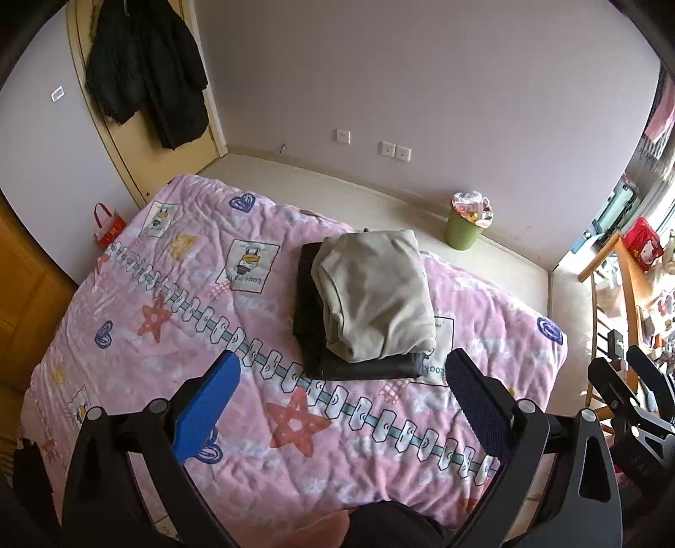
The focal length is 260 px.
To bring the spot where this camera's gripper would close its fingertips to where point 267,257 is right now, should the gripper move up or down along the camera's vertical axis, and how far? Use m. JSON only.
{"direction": "up", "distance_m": 0.105}

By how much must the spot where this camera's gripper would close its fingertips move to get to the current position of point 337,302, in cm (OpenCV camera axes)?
(-0.4, 1.5, 43.9)

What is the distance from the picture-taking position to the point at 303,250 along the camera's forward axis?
77.1 centimetres

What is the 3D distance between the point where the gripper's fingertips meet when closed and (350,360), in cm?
41.3

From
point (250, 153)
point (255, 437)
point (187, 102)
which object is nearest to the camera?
point (255, 437)

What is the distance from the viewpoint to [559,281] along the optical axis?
3.744 feet

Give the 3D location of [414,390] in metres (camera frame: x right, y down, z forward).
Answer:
(0.176, 0.259, 0.550)

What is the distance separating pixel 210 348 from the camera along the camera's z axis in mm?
639

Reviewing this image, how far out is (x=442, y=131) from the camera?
1079 mm

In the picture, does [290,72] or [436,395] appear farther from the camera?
[290,72]

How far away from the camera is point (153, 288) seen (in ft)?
2.436

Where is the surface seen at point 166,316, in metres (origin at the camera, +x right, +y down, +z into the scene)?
(-0.553, 0.118, 0.689)

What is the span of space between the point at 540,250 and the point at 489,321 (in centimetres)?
106.6

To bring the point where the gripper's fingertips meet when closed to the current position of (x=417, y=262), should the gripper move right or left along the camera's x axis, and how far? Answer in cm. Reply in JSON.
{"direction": "right", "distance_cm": 18.3}

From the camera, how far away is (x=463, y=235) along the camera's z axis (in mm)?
1245

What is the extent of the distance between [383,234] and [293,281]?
0.290 m

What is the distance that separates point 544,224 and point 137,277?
1.972m

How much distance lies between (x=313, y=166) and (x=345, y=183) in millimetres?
277

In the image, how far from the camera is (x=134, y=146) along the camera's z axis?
1284 mm

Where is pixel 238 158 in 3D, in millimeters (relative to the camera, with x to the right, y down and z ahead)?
(-876, -1056, 1968)

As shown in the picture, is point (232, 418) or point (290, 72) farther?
point (290, 72)

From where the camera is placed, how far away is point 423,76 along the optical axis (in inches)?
35.18

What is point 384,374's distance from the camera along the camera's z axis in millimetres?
546

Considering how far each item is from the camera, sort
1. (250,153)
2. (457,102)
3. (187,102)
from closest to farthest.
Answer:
(457,102) < (187,102) < (250,153)

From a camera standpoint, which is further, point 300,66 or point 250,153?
point 250,153

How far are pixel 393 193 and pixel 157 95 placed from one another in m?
1.758

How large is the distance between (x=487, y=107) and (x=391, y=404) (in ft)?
4.090
